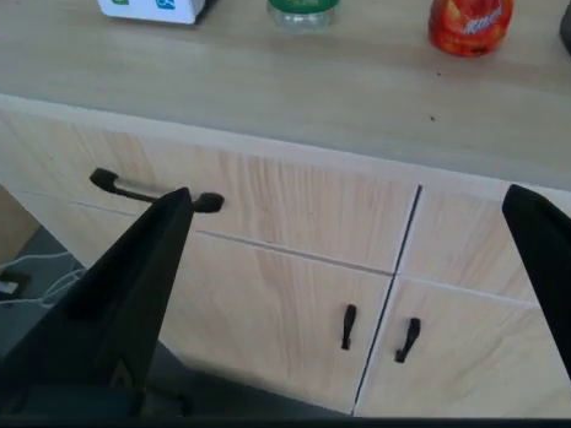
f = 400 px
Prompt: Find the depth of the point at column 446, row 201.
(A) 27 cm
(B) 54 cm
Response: A

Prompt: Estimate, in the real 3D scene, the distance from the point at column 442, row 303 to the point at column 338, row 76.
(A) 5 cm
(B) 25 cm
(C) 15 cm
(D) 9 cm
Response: B

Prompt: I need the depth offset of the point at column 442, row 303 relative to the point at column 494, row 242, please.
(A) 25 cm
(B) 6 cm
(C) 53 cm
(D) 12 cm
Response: D

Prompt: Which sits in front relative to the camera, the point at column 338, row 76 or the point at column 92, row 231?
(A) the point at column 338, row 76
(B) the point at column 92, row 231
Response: A

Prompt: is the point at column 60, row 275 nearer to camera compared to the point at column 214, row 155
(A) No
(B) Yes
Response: A

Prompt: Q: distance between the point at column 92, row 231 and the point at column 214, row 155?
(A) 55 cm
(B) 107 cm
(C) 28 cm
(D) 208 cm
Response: C

